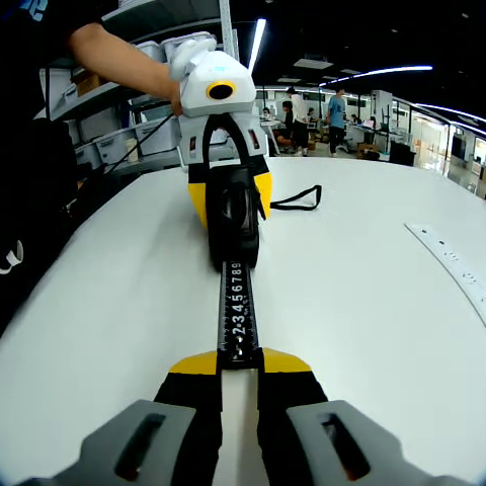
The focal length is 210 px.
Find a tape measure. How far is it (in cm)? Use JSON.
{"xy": [240, 353], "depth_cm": 11.8}
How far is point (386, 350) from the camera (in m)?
0.115
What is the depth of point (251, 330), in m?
0.132
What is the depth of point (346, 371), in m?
0.110
